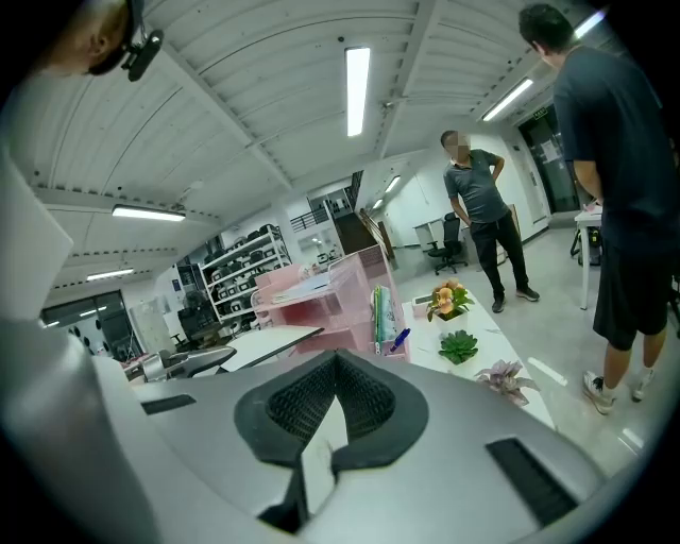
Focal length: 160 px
Seen from the camera, the point at (330,159) lies at a depth of 9 feet.
The point at (393,146) appears at a camera distance of 9 feet.
The point at (298,151) and the point at (330,159) are 3 feet apart.
Seen from the camera, the point at (202,215) lies at a depth of 9 feet.
Of the point at (342,138) and the point at (423,214), the one nearer the lens is the point at (342,138).
Comparing the point at (431,323) and the point at (298,151), the more distant object is the point at (298,151).
The point at (202,215) and the point at (342,138) are 10 feet apart.
